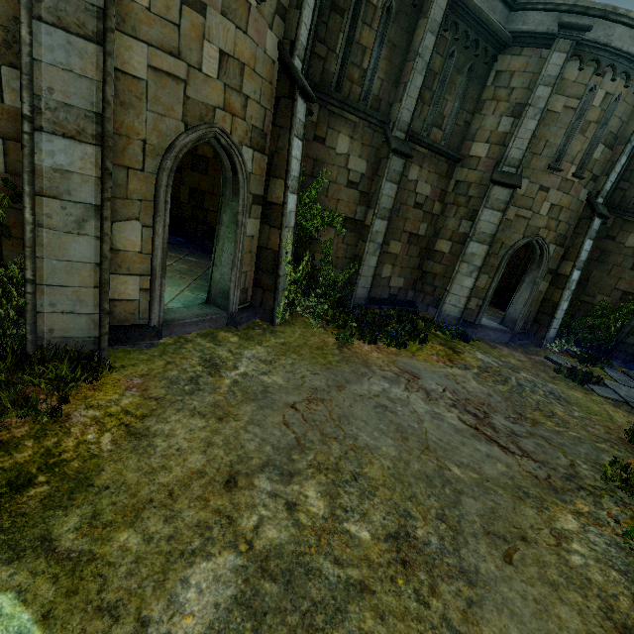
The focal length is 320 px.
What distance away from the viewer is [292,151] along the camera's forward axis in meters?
6.98

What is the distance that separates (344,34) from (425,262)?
7791 mm

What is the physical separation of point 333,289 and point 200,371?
588cm

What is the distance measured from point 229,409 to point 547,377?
10.3 meters

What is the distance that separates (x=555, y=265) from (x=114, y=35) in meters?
14.8

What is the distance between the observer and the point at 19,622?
2275 millimetres

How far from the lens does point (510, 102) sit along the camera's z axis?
35.2 ft

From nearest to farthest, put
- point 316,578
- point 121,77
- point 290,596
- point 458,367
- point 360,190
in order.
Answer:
point 290,596, point 316,578, point 121,77, point 458,367, point 360,190

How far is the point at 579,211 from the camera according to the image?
1193 centimetres

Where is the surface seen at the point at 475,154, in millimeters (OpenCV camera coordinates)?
(5768, -5912, 11500)

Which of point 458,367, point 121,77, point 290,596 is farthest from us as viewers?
point 458,367

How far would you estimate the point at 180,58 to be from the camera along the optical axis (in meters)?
4.98

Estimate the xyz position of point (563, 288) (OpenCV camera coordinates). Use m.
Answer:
(9.57, -1.10, 12.32)

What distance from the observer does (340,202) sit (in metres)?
9.98

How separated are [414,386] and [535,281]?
8894mm

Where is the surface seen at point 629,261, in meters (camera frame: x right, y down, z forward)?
(12.86, -2.30, 13.04)

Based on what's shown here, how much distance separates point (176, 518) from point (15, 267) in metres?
4.38

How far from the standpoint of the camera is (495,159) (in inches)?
443

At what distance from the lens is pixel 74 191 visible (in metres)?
4.34

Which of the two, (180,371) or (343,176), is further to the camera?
(343,176)

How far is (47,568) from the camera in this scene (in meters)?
2.59

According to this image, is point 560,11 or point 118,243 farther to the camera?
point 560,11

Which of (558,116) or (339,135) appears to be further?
(558,116)
